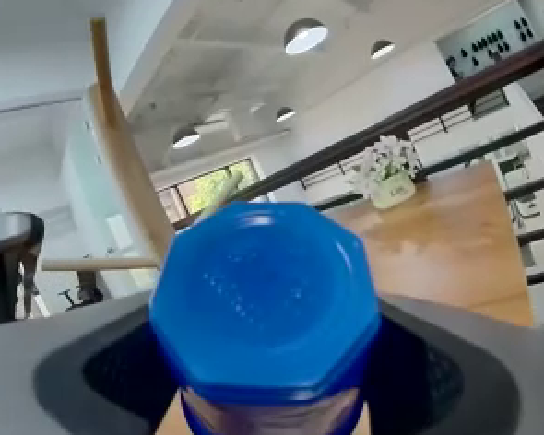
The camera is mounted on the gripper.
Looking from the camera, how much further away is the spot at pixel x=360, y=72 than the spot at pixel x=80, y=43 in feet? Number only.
14.3
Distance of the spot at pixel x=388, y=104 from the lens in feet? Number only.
20.6
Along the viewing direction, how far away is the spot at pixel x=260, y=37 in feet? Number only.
15.3
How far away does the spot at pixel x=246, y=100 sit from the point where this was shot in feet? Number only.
21.2
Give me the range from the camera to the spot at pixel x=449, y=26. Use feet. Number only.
15.6
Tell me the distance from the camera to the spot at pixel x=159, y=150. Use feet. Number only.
17.4
